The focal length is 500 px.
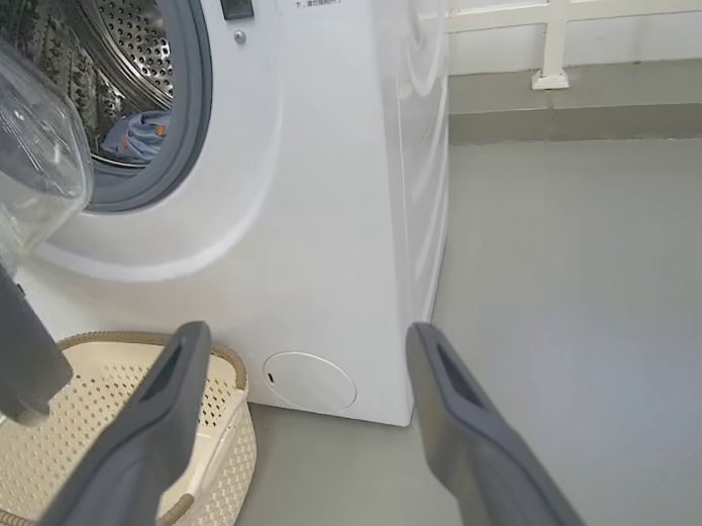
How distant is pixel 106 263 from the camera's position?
51.5 cm

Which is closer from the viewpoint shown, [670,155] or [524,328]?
[524,328]

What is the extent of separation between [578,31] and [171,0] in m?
1.086

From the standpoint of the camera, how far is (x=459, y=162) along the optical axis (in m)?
1.107

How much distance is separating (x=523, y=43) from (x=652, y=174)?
1.280ft

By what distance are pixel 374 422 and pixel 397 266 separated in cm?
22.9

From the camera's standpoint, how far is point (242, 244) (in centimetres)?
43.5

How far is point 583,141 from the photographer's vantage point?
43.30 inches

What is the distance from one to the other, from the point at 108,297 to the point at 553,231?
2.278 feet

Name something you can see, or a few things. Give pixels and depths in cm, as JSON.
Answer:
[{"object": "basket", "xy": [62, 441], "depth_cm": 56.2}, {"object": "round service hatch", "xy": [309, 382], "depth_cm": 54.1}]

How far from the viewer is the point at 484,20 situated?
1038 millimetres

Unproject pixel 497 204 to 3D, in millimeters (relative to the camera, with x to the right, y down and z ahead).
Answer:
(267, -108, 948)

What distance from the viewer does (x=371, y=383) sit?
1.706 feet

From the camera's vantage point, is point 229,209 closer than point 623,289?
Yes

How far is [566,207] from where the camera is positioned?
90.9 centimetres

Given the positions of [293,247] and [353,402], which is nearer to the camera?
[293,247]

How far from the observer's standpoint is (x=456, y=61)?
46.09 inches

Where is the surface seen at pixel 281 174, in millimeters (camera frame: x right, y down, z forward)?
(-54, -69, 380)
